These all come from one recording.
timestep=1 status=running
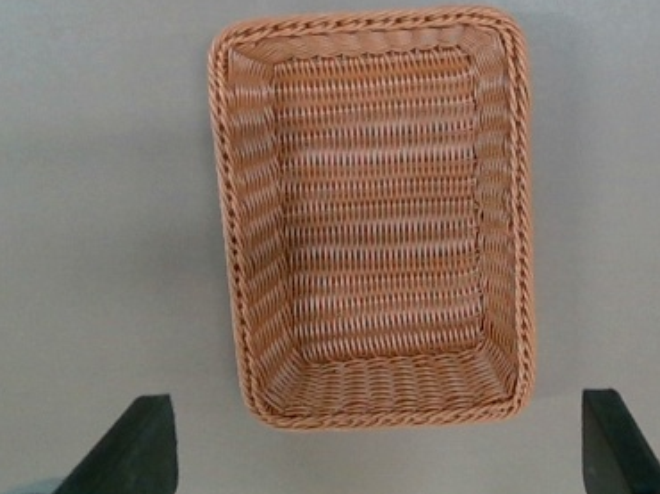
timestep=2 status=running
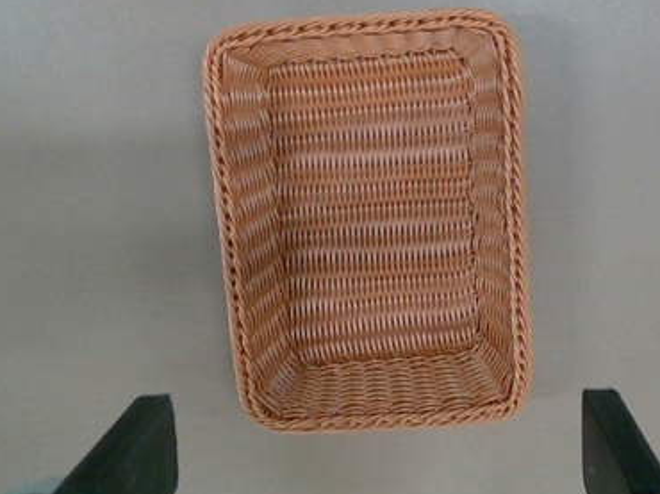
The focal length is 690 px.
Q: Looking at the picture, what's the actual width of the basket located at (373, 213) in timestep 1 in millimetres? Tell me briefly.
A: That'd be about 241 mm.
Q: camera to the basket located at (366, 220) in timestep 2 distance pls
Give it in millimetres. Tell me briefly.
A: About 601 mm from the camera.
